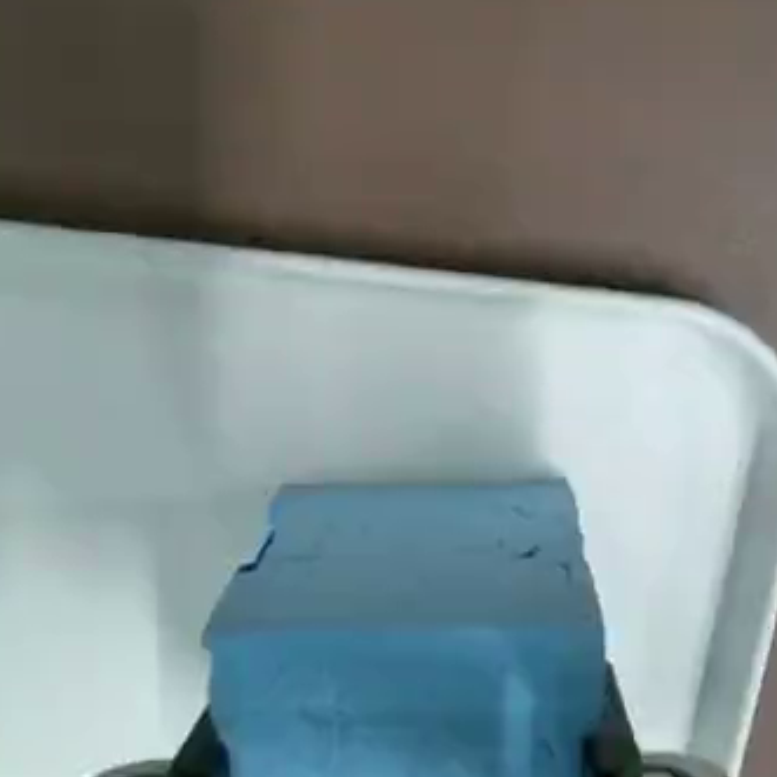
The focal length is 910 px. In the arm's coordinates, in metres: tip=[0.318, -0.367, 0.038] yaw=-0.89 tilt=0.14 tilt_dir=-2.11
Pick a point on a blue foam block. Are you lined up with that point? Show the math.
Blue foam block: at (411, 630)
Going straight down, the gripper lands at: (427, 705)
Error right in the picture ≈ -0.002 m
Error up in the picture ≈ 0.026 m
Picture right, in the arm's axes = (cos(yaw), sin(yaw)) = (cos(-0.89), sin(-0.89)) = (0.629, -0.777)
Picture up, in the arm's axes = (-sin(yaw), cos(yaw)) = (0.777, 0.629)
Move = error right × picture right + error up × picture up = -0.002 × (0.629, -0.777) + 0.026 × (0.777, 0.629) = (0.019, 0.018) m
New position = tip + move = (0.318, -0.367) + (0.019, 0.018) = (0.337, -0.349) m
Distance to move = √(0.019² + 0.018²) = 0.026 m
Lined up (within 0.02 m)? 0.026 ≥ 0.02, so no
